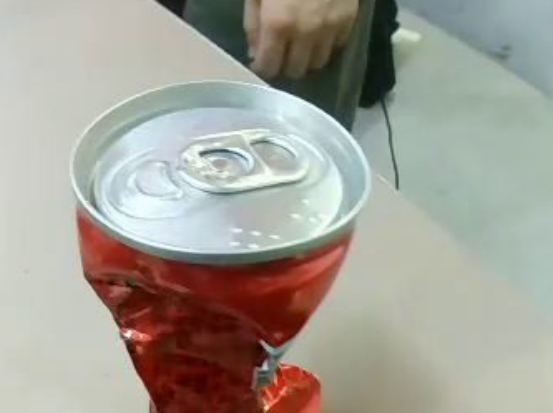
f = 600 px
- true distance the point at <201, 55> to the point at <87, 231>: 25.2 cm
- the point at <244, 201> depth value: 9.9 cm
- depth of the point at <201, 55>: 32.9 cm
